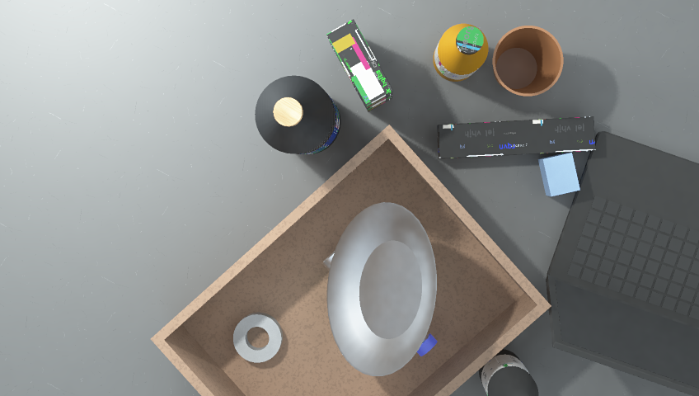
From the viewpoint of this photo, the box at 360,65 is four feet away.
The bottle at 460,52 is at a depth of four feet.
Looking through the camera, pixel 421,181 is about five feet away.
From the lens, pixel 480,58 is about four feet away.
Seen from the camera, pixel 312,330 lies at a depth of five feet.
The block at 559,174 appears at a camera distance of four feet.
Judging by eye, pixel 540,68 is four feet from the camera.
